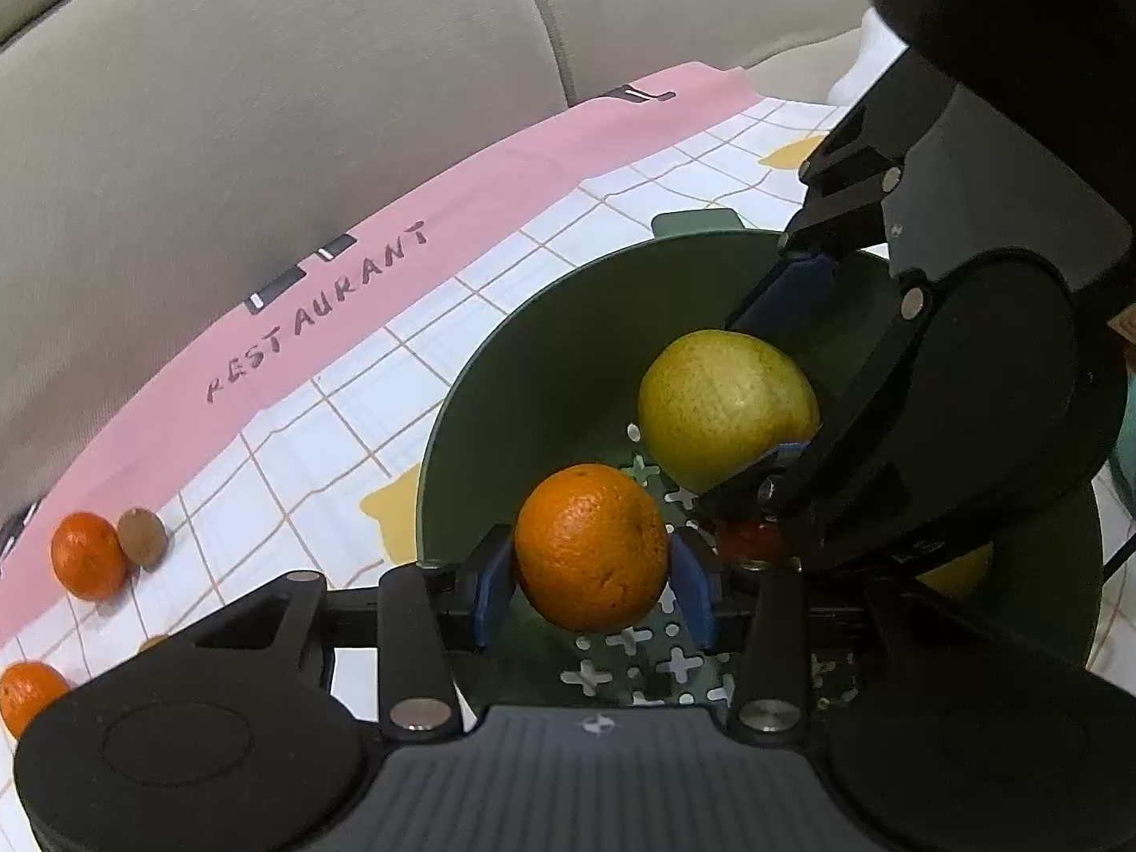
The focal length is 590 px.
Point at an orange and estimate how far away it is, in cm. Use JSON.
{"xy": [591, 546], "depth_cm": 13.0}
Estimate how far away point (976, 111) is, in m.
0.09
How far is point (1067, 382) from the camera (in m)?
0.07
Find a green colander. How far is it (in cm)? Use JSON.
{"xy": [530, 363], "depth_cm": 18.7}
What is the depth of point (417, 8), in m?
0.35
